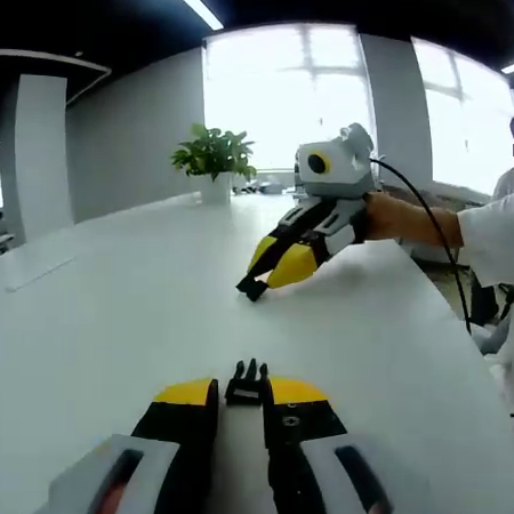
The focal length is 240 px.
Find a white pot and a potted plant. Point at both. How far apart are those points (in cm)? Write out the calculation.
White pot: at (215, 191), depth ≈ 95.7 cm
Potted plant: at (217, 155), depth ≈ 93.0 cm
Difference across the image ≈ 15.1 cm
Depth difference = 95.7 − 93.0 = 2.7 cm
Straight-line distance = √(difference across the image² + depth difference²) = √(15.1² + 2.7²) = 15.3 cm
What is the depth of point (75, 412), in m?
0.101
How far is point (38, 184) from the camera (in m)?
2.063
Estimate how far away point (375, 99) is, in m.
1.590
